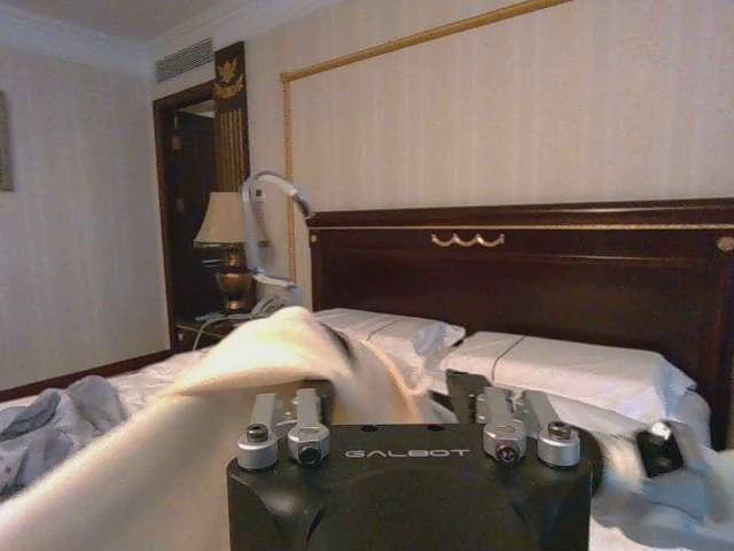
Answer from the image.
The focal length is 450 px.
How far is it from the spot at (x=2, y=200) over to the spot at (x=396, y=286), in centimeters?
260.7

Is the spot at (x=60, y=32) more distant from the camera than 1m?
Yes

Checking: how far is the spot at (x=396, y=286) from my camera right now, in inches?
88.6

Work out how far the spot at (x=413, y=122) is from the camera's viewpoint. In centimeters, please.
215.0

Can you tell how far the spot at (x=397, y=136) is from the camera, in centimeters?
221.2

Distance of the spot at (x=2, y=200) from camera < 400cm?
Yes

